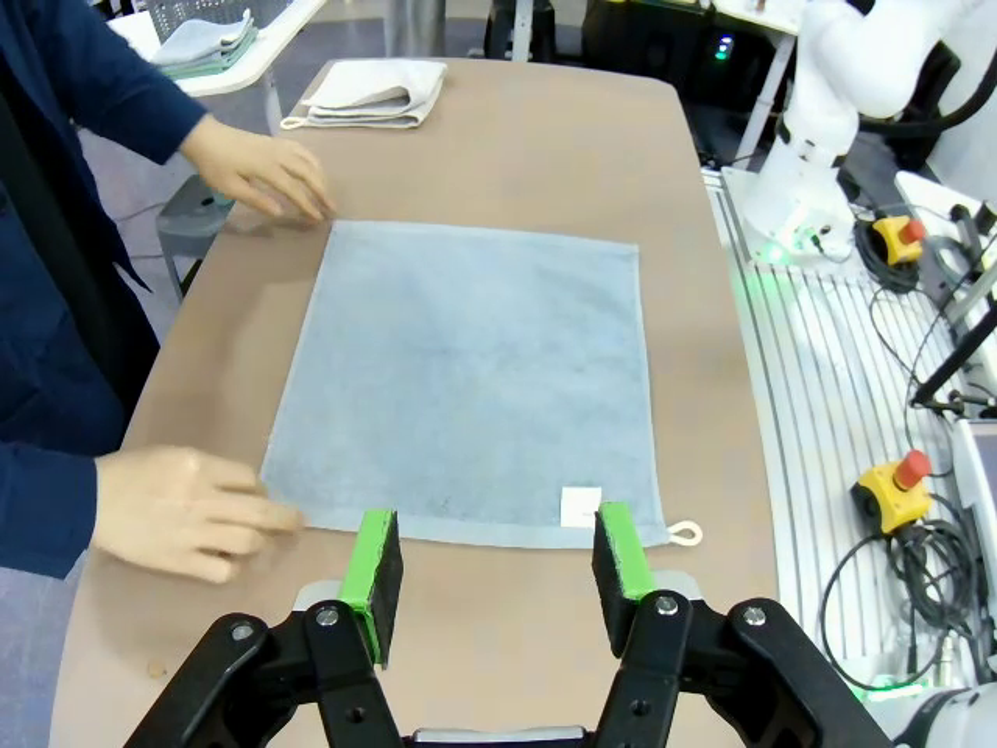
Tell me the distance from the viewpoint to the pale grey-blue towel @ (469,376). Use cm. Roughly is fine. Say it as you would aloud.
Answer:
fifty-one centimetres
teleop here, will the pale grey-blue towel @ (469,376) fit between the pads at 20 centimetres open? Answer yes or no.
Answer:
no
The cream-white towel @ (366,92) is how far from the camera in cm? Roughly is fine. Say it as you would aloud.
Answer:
seventy-three centimetres
